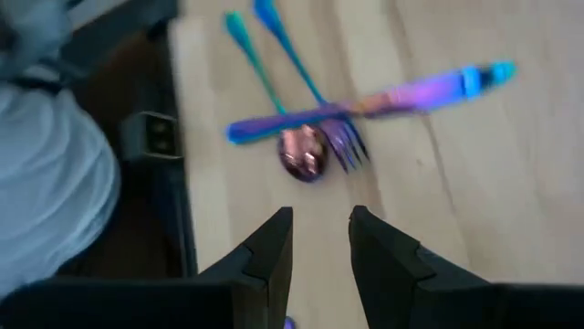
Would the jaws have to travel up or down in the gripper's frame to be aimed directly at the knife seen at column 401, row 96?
Move the gripper up.
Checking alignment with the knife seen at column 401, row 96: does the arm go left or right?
Pretty sure it's right.
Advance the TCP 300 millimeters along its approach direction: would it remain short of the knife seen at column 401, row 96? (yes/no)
No
